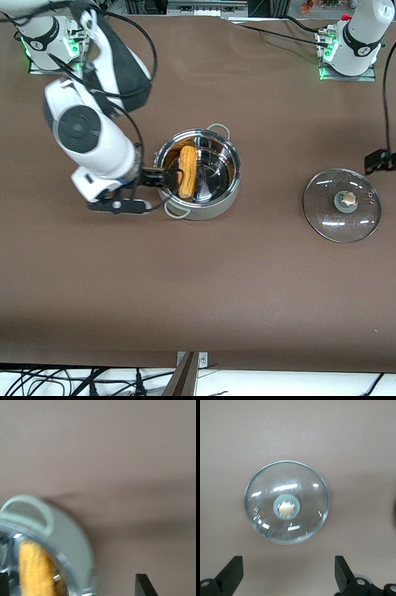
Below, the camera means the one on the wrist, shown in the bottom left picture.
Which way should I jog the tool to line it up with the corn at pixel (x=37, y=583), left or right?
left
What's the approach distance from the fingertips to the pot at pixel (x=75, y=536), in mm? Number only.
195
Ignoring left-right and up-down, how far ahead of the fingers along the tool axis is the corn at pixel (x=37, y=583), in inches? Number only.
6.3
